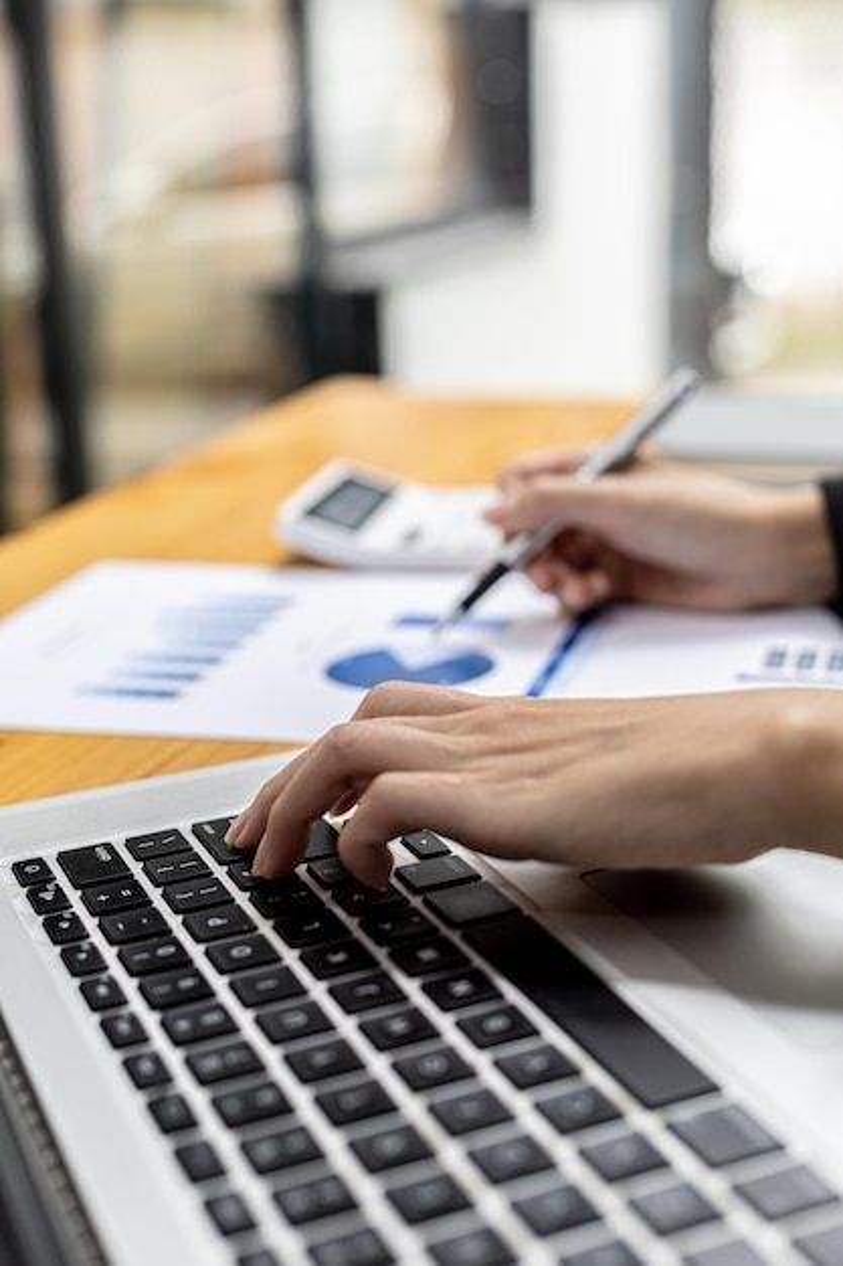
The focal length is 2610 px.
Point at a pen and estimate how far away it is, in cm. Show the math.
Position in the image: (585, 474)
Edges: (437, 631), (694, 371)
Span in the image = sqrt((694 - 437)**2 + (631 - 371)**2) = 366 px
Real span ~ 13.6 cm
Depth = focal length * real span / span in the image = 2610 * 13.6 / 366 = 97.0 cm
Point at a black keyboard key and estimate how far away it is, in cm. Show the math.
Position in the image: (589, 1012)
Edges: (455, 890), (692, 1097)
Span in the image = sqrt((692 - 455)**2 + (1097 - 890)**2) = 315 px
Real span ~ 7.2 cm
Depth = focal length * real span / span in the image = 2610 * 7.2 / 315 = 59.7 cm
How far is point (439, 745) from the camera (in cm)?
66.5
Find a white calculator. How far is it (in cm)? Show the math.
Position in the image: (387, 520)
Edges: (277, 510), (500, 534)
Span in the image = sqrt((500 - 277)**2 + (534 - 510)**2) = 224 px
Real span ~ 9.0 cm
Depth = focal length * real span / span in the image = 2610 * 9.0 / 224 = 104.9 cm
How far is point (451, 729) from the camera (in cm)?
67.6
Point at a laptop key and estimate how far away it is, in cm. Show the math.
Position in the image: (223, 1062)
Edges: (189, 1066), (257, 1058)
Span in the image = sqrt((257 - 189)**2 + (1066 - 1058)**2) = 68 px
Real span ~ 1.6 cm
Depth = focal length * real span / span in the image = 2610 * 1.6 / 68 = 61.4 cm
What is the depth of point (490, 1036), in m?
0.589
